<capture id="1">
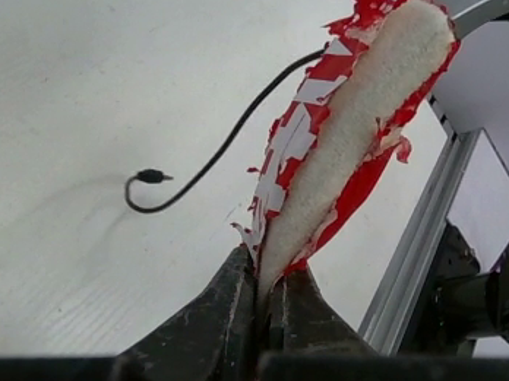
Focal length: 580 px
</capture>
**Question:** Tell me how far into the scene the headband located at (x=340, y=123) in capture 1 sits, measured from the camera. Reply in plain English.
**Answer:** Roughly 10.7 centimetres from the viewpoint.

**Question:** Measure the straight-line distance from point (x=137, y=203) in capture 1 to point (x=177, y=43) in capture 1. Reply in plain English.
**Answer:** Somewhere around 13.0 centimetres.

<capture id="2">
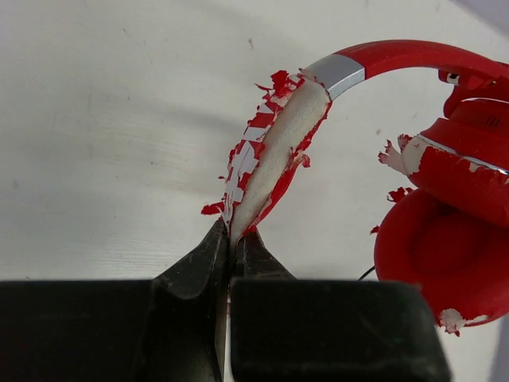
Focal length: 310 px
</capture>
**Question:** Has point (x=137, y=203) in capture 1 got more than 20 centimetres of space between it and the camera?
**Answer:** Yes

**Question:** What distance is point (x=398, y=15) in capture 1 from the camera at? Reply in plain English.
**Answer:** It's roughly 10.3 centimetres from the lens.

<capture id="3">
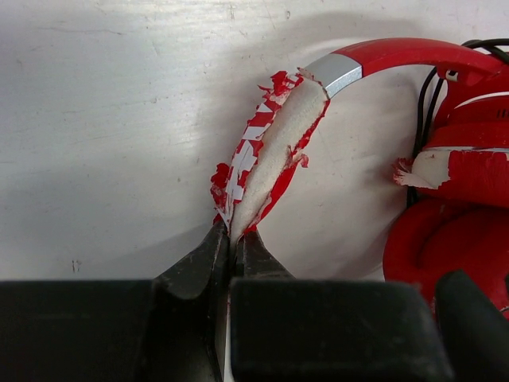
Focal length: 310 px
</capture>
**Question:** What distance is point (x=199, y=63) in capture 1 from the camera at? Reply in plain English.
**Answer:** The camera is 43.3 centimetres from point (x=199, y=63) in capture 1.

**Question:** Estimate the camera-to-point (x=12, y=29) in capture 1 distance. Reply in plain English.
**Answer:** It's about 33.6 centimetres away.

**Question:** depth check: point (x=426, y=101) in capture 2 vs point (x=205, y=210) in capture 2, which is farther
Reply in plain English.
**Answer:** That would be point (x=426, y=101) in capture 2.

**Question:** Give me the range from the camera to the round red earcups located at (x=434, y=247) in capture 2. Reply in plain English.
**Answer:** Its depth is about 16.3 centimetres.

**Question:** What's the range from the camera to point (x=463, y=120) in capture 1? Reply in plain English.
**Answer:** 75.2 centimetres from the camera.

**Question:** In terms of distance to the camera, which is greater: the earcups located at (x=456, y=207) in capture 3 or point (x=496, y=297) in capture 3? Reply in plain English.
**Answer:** The earcups located at (x=456, y=207) in capture 3 is further.

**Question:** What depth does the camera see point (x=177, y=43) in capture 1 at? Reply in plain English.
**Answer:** 42.2 centimetres or so.

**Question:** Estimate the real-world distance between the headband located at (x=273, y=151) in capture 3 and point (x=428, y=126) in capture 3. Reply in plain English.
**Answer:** Somewhere around 12.5 centimetres.

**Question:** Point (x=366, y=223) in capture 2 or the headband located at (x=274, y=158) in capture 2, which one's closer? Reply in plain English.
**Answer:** The headband located at (x=274, y=158) in capture 2 sits closer.

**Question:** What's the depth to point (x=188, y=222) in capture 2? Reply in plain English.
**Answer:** I'd say 31.3 centimetres.

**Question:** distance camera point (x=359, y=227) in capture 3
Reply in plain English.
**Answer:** It's roughly 19.6 centimetres from the lens.

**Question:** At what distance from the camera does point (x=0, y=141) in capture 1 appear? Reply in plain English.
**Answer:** That's 31.5 centimetres.

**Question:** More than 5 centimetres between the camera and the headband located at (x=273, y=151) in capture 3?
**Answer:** Yes

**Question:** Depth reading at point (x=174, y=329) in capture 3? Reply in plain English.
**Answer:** 4.7 centimetres, roughly.

